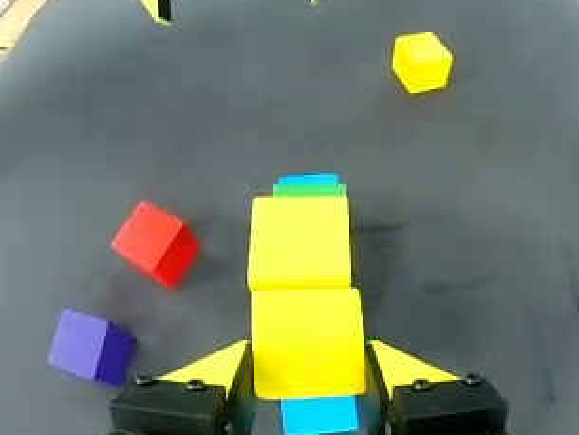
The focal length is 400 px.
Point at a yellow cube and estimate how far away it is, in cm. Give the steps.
Position in the image: (310, 339)
Opposite edges: (253, 346), (363, 340)
Apparent span = √((363 - 253)² + (346 - 340)²) = 110 px
Real span ≈ 2.9 cm
Depth = focal length · real span / apparent span = 400 · 2.9 / 110 = 10.5 cm
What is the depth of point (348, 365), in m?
0.099
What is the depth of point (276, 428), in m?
0.167
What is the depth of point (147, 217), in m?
0.191
